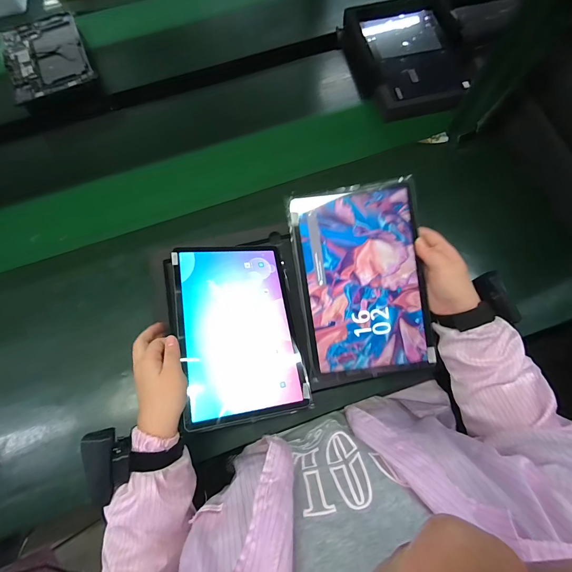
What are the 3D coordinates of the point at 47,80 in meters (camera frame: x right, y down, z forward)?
(-0.499, -0.430, 0.654)

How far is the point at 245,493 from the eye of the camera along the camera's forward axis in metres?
0.305

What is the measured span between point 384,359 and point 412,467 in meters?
0.181

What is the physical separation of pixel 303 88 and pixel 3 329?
774 millimetres

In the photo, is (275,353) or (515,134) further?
(515,134)

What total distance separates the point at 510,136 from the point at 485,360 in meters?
0.414

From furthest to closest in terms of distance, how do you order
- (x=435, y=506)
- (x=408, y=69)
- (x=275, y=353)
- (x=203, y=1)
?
(x=203, y=1), (x=408, y=69), (x=275, y=353), (x=435, y=506)

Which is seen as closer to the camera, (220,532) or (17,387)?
(220,532)

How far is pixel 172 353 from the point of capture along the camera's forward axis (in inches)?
15.34

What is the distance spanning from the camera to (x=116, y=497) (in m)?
0.331

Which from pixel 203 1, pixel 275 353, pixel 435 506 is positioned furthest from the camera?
pixel 203 1

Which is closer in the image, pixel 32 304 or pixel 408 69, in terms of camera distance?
pixel 32 304

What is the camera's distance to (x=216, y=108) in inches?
28.47

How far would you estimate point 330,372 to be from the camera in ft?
1.456

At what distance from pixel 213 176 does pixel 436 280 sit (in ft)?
1.896

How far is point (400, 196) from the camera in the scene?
16.55 inches

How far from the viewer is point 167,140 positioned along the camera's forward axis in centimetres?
69.7

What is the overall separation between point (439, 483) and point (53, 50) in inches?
39.93

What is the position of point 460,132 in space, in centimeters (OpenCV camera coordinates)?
(31.4, -27.5, 56.2)

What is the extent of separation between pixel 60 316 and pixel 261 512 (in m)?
0.461

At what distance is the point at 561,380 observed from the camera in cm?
61.0

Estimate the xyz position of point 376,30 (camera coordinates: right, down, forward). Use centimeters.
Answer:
(20.0, -56.1, 68.8)

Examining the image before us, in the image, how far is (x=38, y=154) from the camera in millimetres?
540
